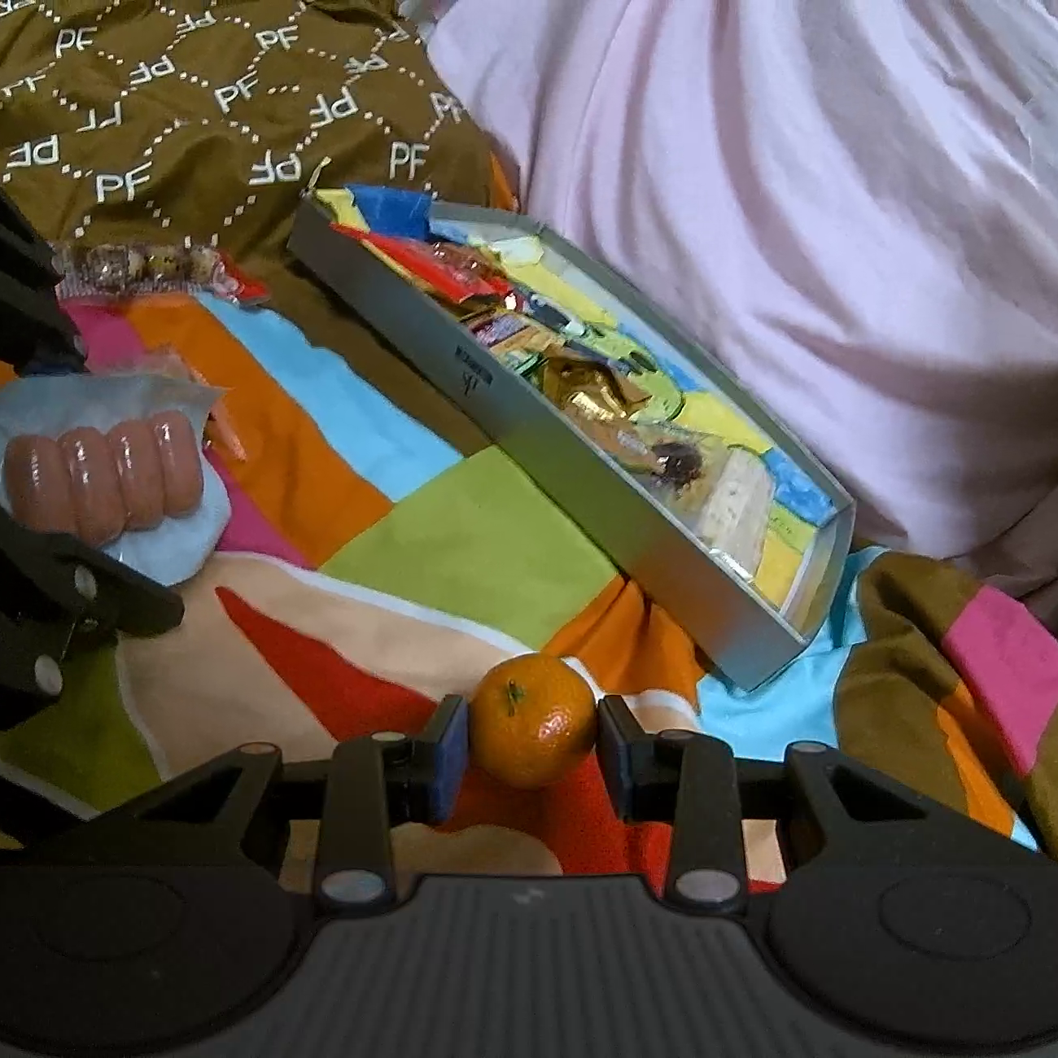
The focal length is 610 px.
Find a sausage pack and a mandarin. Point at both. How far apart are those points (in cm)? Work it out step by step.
Sausage pack: pixel (111, 477), depth ≈ 12.6 cm
Mandarin: pixel (532, 721), depth ≈ 13.2 cm
Difference in the image plane ≈ 12.2 cm
Depth difference = 13.2 − 12.6 = 0.6 cm
Distance = √(difference in the image plane² + depth difference²) = √(12.2² + 0.6²) = 12.2 cm
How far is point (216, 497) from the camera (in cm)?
15.8
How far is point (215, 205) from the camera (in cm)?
25.5
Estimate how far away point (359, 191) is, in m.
0.30
